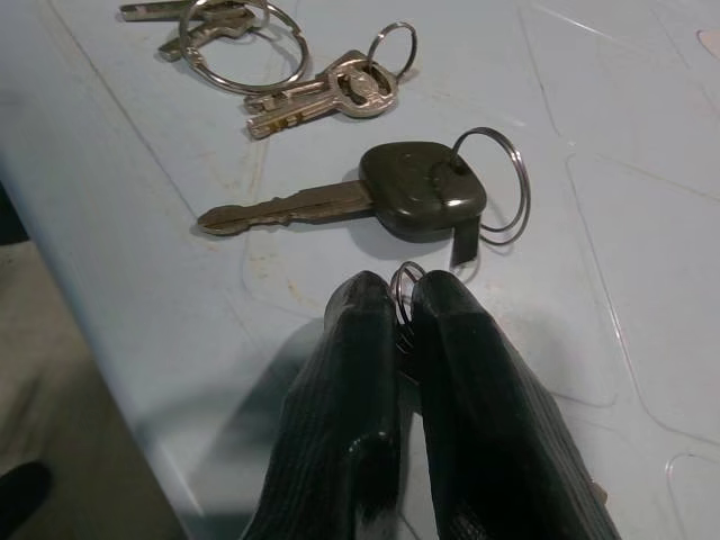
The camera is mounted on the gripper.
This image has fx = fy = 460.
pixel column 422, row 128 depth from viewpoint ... 161 mm
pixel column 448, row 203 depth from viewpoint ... 124 mm
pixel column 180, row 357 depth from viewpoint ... 98 mm
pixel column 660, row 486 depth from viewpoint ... 110 mm
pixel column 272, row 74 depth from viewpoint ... 154 mm
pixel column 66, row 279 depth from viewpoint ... 102 mm
